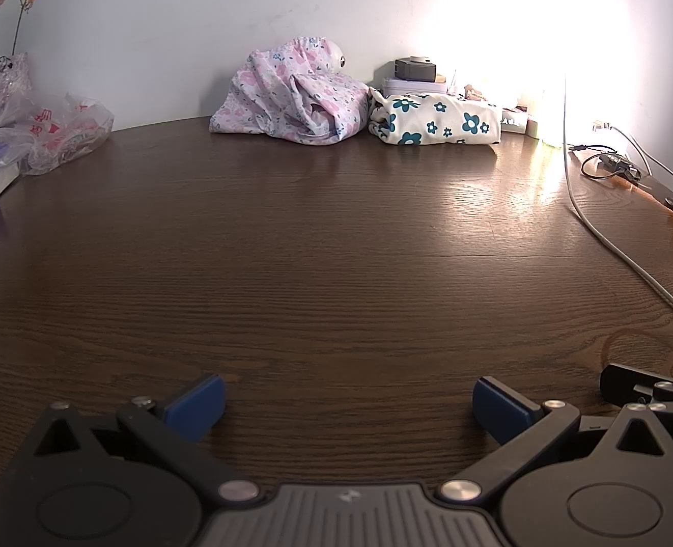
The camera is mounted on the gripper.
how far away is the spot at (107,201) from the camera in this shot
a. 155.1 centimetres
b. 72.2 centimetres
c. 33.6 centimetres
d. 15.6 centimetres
c

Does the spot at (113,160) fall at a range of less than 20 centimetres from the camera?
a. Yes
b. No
b

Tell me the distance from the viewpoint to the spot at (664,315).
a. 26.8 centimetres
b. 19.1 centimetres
b

